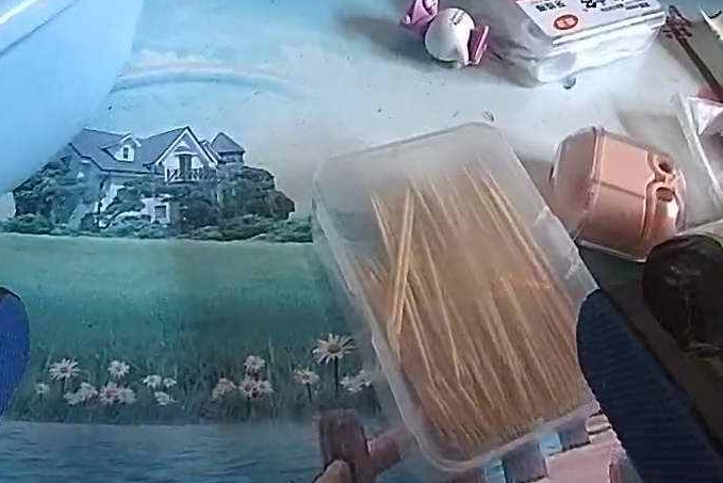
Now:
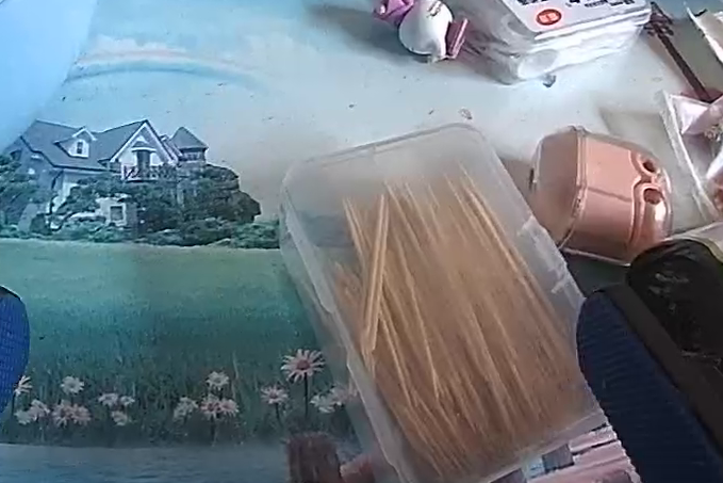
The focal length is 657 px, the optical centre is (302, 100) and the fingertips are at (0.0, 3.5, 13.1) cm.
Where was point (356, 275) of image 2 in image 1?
[383, 265]
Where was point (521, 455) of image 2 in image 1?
[538, 433]
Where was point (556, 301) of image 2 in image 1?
[570, 286]
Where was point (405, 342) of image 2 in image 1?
[428, 327]
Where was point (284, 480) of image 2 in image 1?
[315, 454]
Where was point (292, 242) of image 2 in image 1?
[323, 236]
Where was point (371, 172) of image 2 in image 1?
[395, 169]
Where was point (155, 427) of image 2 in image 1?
[195, 406]
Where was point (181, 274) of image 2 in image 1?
[219, 266]
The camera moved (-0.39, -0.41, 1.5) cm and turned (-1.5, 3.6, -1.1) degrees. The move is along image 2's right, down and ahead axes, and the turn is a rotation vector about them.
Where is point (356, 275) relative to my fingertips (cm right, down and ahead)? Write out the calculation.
Same point in image 1: (383, 265)
Lens distortion: small
With the camera's turn undone = (383, 265) rotated by (1.5, -3.6, 1.1) degrees = (338, 247)
Disparity in y = 247 - 275 = -28 px
Pixels from centre = 247 - 100 = 147 px
Depth = (focal length * move down - pixels from centre * move ahead) / disparity = (657 * (-0.41) - 147 * 1.5) / (-28) = (-269.37 - 220.5) / (-28) = -489.87 / (-28) = 17.5 cm
Right of the camera ~ 1.5 cm
Down from the camera ~ 4.8 cm
Offset = (right, down, depth) - fingertips = (1.5, 4.8, 17.5) - (0.0, 3.5, 13.1) = (1.5, 1.3, 4.4) cm
Would closing now pinch that exact spot? no
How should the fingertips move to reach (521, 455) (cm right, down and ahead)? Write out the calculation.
Same point in image 1: (538, 433)
Lens distortion: too large to triangulate
Depth by eye ~ 14.7 cm
Right of the camera ~ 5.7 cm
Down from the camera ~ 9.3 cm
Offset = (right, down, depth) - fingertips = (5.7, 9.3, 14.7) - (0.0, 3.5, 13.1) = (5.7, 5.8, 1.6) cm
Would closing now pinch that exact spot? no
